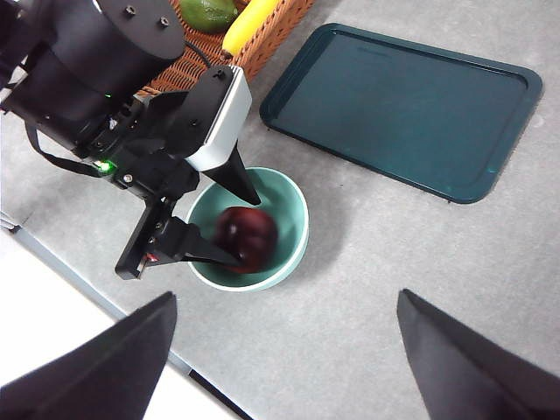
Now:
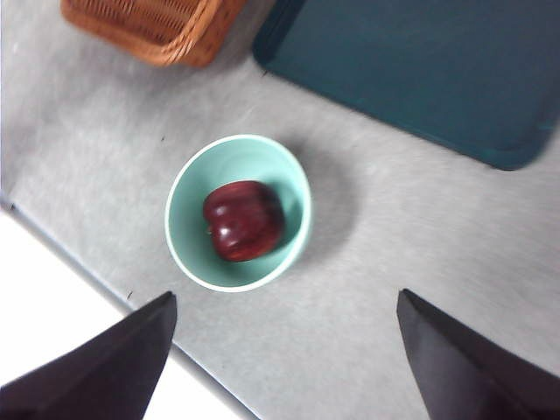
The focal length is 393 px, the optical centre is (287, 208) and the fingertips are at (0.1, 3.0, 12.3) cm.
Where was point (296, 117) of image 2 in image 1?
[294, 162]
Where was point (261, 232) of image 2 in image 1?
[263, 244]
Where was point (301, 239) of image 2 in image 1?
[297, 254]
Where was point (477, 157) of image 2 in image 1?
[439, 193]
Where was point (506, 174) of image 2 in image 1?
[461, 206]
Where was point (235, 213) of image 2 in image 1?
[242, 229]
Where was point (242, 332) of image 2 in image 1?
[241, 341]
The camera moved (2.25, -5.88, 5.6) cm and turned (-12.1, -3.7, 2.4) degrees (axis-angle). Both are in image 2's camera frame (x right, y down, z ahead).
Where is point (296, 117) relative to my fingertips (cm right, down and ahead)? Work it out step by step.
Same point in image 1: (294, 162)
Lens distortion: small
With the camera's turn undone = (294, 162) rotated by (12.1, 3.7, -2.4) degrees = (317, 73)
Shift in y = 73 - 117 = -44 px
Pixels from centre = 73 - 208 = -135 px
Depth = (focal length · move down - pixels from centre · move ahead) / shift = (393 · (-5.88) - (-135) · 5.6) / (-44) = (-2310.84 - (-756)) / (-44) = -1554.84 / (-44) = 35.3 cm
Right of the camera = (x - centre x) · depth / focal length = (296 - 287) · 35.3 / 393 = 0.8 cm
Down from the camera = (y - centre y) · depth / focal length = (117 - 208) · 35.3 / 393 = -8.2 cm
From the fingertips = (right, down, depth) - fingertips = (0.8, -8.2, 35.3) - (0.1, 3.0, 12.3) = (0.7, -11.2, 23.0) cm
Is that point where the fingertips would close? no
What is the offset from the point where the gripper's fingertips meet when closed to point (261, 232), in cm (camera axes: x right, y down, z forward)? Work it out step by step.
Same point in image 1: (263, 244)
Lens distortion: small
With the camera's turn undone = (263, 244) rotated by (12.1, 3.7, -2.4) degrees = (288, 161)
Shift in y = 161 - 232 = -71 px
Pixels from centre = 161 - 208 = -47 px
Depth = (focal length · move down - pixels from centre · move ahead) / shift = (393 · (-5.88) - (-47) · 5.6) / (-71) = (-2310.84 - (-263.2)) / (-71) = -2047.64 / (-71) = 28.8 cm
Right of the camera = (x - centre x) · depth / focal length = (261 - 287) · 28.8 / 393 = -1.9 cm
Down from the camera = (y - centre y) · depth / focal length = (232 - 208) · 28.8 / 393 = 1.8 cm
From the fingertips = (right, down, depth) - fingertips = (-1.9, 1.8, 28.8) - (0.1, 3.0, 12.3) = (-2.0, -1.2, 16.5) cm
Is that point where the fingertips would close? no
